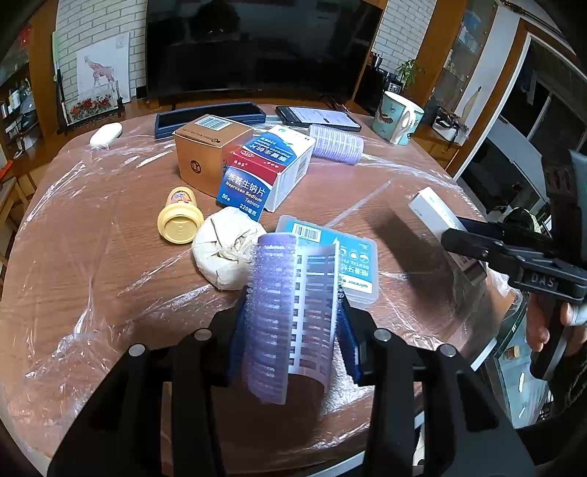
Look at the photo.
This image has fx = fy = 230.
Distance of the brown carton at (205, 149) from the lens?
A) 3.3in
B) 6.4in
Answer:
B
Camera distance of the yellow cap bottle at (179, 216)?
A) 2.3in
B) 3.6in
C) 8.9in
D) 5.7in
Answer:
D
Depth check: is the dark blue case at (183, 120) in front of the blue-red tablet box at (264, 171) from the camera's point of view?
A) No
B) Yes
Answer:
A
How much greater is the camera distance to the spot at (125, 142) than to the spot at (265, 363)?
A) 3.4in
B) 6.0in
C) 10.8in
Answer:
B
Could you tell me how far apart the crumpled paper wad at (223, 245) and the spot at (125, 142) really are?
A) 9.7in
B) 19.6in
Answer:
A
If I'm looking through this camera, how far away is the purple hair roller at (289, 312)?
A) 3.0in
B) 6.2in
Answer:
A
